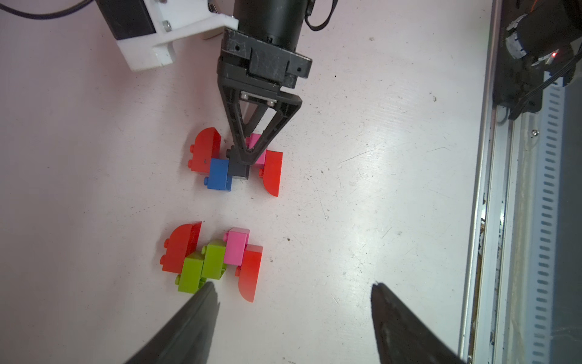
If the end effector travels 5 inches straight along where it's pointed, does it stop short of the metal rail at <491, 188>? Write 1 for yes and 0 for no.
1

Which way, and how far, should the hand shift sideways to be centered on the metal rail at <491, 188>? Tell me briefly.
Looks like 11.3 inches right.

